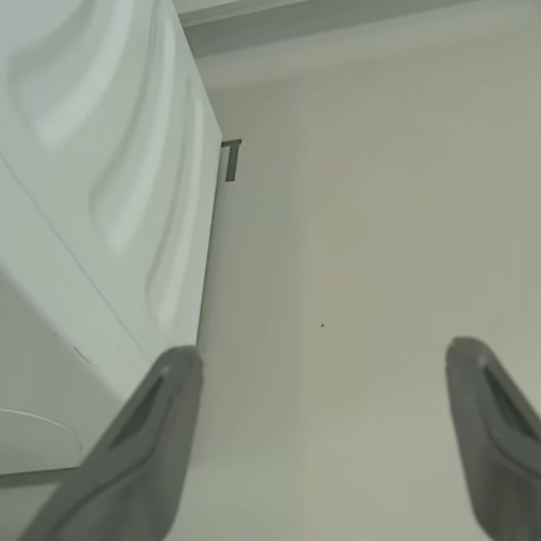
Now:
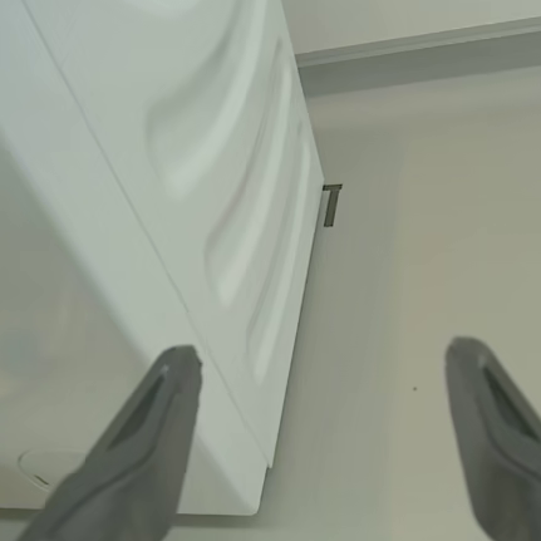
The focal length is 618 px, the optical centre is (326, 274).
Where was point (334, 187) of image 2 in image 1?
[233, 143]
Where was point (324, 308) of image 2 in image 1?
[231, 258]
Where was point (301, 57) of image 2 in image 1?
[188, 14]
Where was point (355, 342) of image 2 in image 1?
[263, 287]
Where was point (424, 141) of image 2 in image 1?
[320, 90]
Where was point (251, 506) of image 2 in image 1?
hidden
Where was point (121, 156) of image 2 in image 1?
out of view
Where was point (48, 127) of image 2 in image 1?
out of view
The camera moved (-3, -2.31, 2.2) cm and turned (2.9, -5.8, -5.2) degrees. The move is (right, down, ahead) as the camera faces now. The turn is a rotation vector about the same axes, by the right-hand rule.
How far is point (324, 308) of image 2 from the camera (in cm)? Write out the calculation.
Match in image 1: (231, 258)
Lens distortion: small
Without the rotation = (231, 258) rotated by (-2.9, 5.8, 5.2) degrees = (295, 284)
Shift in x = 295 - 324 = -29 px
Pixels from centre = 295 - 326 = -31 px
Depth = (focal length * move right - pixels from centre * move ahead) / shift = (618 * (-3) - (-31) * 2.2) / (-29) = (-1854 - (-68.2)) / (-29) = -1785.8 / (-29) = 61.6 cm
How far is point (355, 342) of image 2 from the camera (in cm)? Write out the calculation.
Match in image 1: (263, 287)
Lens distortion: small
Without the rotation = (263, 287) rotated by (-2.9, 5.8, 5.2) degrees = (323, 315)
Shift in x = 323 - 355 = -32 px
Pixels from centre = 323 - 326 = -3 px
Depth = (focal length * move right - pixels from centre * move ahead) / shift = (618 * (-3) - (-3) * 2.2) / (-32) = (-1854 - (-6.6)) / (-32) = -1847.4 / (-32) = 57.7 cm
